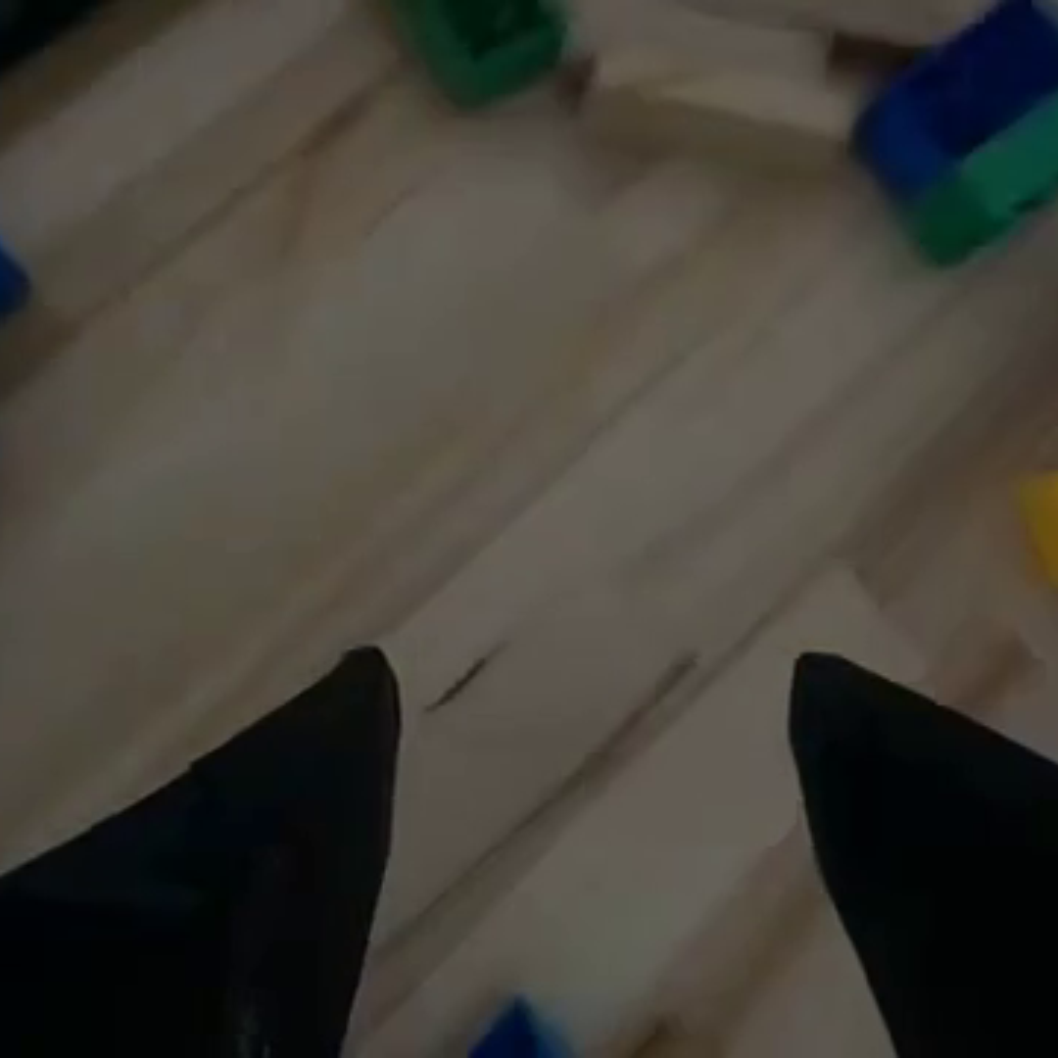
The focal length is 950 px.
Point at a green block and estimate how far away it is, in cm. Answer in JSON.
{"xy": [1015, 174], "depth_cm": 26.0}
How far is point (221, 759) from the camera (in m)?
0.076
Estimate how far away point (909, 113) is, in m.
0.265
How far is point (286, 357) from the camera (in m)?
0.255
